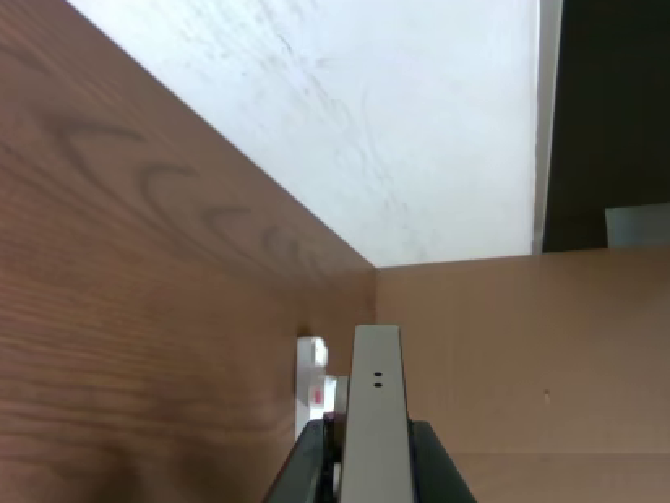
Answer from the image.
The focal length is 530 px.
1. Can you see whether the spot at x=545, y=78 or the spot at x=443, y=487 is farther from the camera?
the spot at x=545, y=78
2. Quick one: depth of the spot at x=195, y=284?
approximately 0.559 metres
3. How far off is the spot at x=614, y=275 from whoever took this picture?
approximately 1.042 metres
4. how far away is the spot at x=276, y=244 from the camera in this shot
approximately 0.755 metres
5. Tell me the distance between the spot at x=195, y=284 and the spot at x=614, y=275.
approximately 0.869 metres
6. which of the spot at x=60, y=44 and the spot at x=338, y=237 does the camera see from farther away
the spot at x=338, y=237
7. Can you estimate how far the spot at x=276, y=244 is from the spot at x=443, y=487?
approximately 0.695 metres
